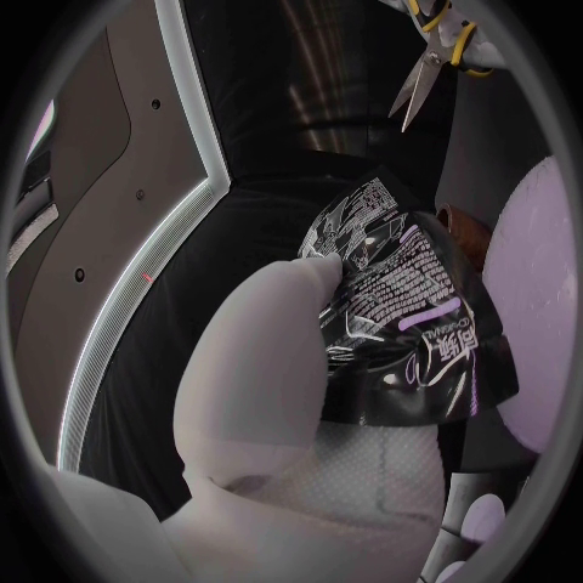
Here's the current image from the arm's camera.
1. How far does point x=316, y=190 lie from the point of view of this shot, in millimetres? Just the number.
1174
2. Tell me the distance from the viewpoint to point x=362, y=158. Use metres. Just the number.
0.965
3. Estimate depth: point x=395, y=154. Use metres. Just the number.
0.832
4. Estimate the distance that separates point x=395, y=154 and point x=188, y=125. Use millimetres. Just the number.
1578
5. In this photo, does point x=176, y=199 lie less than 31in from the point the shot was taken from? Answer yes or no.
No
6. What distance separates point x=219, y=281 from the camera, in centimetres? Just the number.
90.3
